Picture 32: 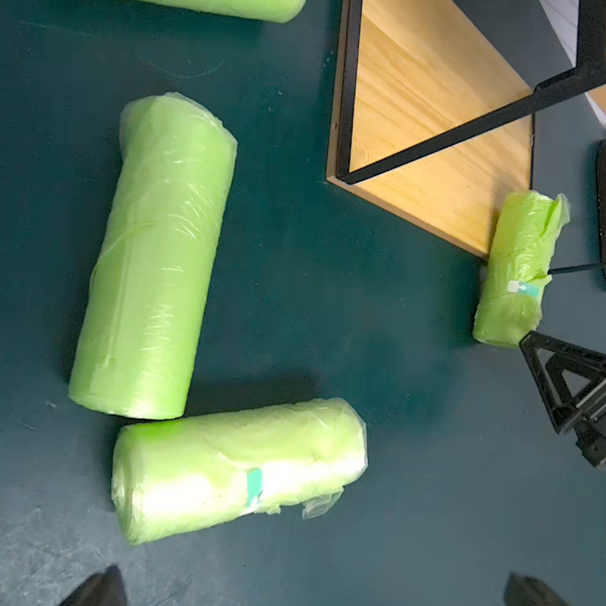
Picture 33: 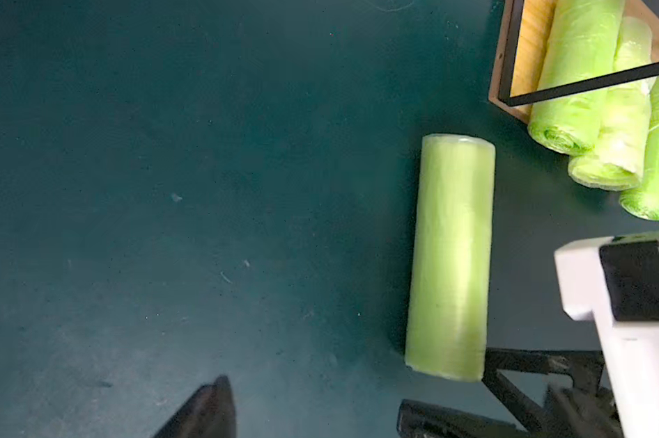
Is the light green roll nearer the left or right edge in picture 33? Right
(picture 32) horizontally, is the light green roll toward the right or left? Left
